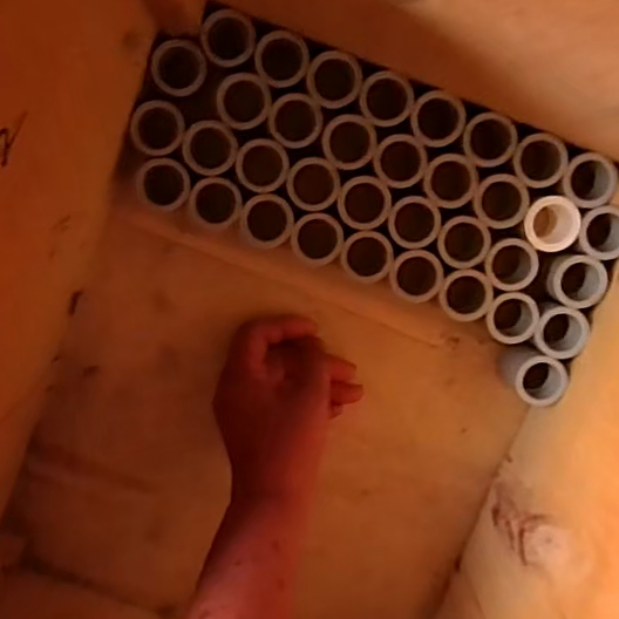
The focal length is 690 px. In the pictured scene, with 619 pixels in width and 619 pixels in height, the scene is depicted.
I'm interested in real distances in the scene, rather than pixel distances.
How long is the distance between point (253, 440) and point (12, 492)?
190 millimetres

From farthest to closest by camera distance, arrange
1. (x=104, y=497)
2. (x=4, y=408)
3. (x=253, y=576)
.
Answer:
(x=104, y=497), (x=4, y=408), (x=253, y=576)

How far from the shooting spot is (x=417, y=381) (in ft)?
1.539

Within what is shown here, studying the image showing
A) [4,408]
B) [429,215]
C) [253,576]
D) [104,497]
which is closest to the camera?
[253,576]

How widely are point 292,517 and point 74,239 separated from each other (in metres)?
0.192

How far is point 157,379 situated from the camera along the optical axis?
1.520ft

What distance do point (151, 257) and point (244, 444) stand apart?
14.0 centimetres

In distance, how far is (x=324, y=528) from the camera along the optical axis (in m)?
0.482

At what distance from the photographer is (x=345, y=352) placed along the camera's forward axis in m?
0.461

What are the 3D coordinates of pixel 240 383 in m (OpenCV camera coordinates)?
(-0.041, 0.044, 0.403)

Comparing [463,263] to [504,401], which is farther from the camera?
[504,401]

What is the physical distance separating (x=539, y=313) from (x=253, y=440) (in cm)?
19.1

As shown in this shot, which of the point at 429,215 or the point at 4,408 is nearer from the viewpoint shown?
the point at 4,408

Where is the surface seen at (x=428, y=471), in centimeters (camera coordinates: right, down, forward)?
(8.0, 11.0, 47.8)

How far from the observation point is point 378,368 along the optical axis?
1.526 feet

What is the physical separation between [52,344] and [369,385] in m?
0.209

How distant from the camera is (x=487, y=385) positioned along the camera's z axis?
475 millimetres

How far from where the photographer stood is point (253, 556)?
0.337 metres

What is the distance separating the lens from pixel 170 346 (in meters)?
0.461

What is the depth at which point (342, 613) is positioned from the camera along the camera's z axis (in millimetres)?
494

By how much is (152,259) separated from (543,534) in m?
0.289

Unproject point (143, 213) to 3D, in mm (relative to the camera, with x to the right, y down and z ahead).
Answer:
(-107, -61, 433)

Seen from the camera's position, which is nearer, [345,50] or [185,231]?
[345,50]
